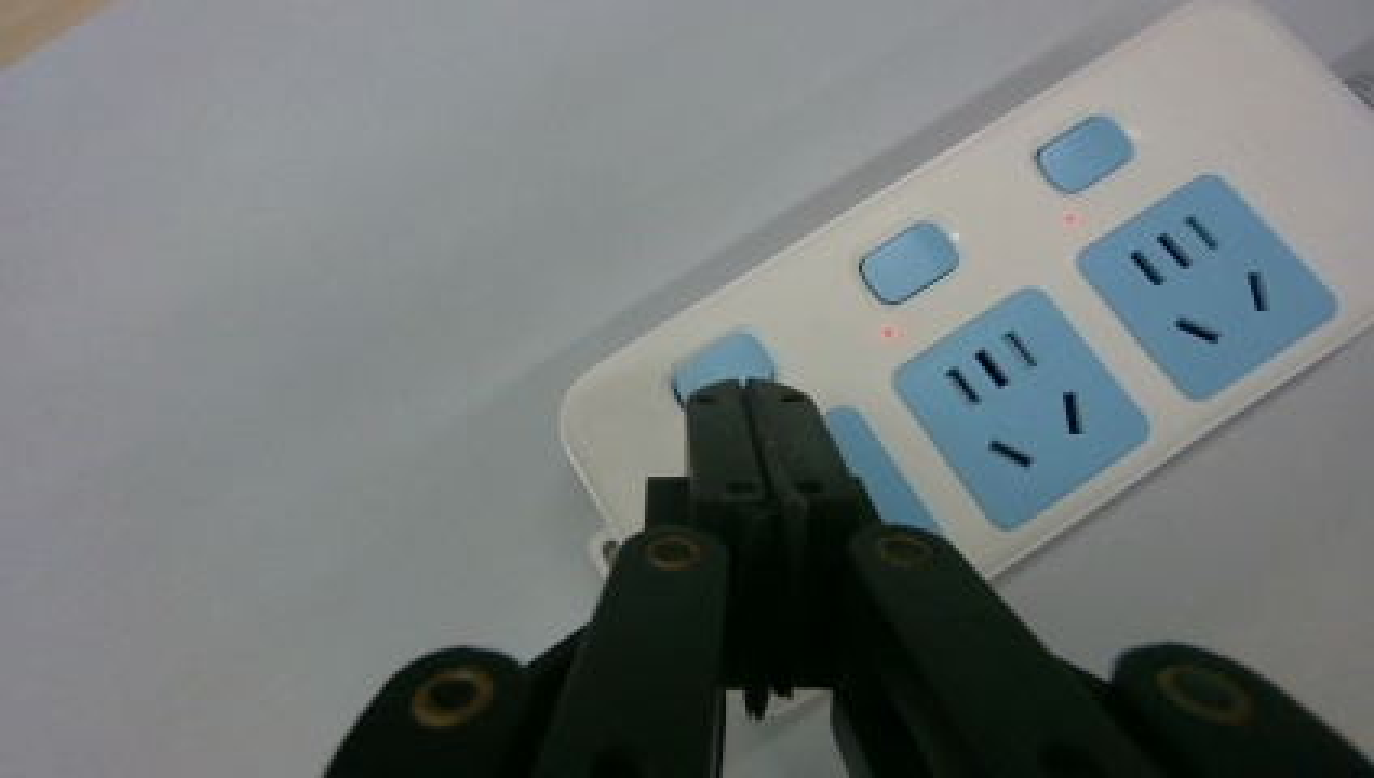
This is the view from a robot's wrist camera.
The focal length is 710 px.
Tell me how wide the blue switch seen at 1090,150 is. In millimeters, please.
10 millimeters, roughly.
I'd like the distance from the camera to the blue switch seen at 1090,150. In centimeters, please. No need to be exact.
It's 14 centimeters away.
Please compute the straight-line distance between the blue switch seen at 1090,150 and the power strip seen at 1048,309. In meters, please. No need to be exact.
Somewhere around 0.04 meters.
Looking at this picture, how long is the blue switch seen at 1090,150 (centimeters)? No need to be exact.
Around 2 centimeters long.
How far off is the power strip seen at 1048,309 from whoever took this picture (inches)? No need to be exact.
I'd estimate 5 inches.
